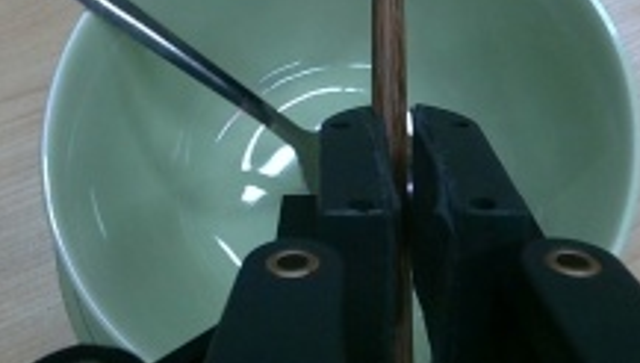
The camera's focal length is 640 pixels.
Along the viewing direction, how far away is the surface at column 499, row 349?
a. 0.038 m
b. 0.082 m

b

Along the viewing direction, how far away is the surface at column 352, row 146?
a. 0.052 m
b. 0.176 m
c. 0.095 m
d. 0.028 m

c

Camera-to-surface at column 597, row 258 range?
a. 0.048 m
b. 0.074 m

b

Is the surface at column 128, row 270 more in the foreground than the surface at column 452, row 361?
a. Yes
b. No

b

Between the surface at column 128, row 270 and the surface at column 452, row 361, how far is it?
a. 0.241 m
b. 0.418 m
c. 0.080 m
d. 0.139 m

c

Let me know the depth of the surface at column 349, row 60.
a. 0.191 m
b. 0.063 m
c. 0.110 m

a

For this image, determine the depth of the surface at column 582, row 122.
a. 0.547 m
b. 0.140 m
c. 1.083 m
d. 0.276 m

b

